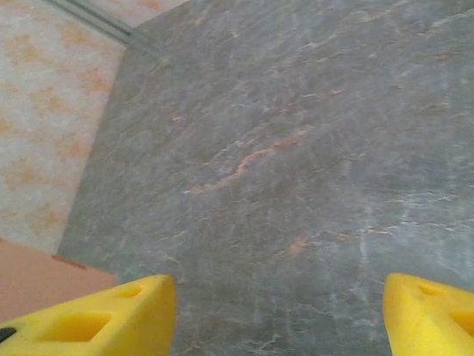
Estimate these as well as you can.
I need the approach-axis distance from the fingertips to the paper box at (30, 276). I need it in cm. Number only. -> 6.2
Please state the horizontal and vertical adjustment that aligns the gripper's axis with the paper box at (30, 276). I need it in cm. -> left by 12.7 / down by 5.7
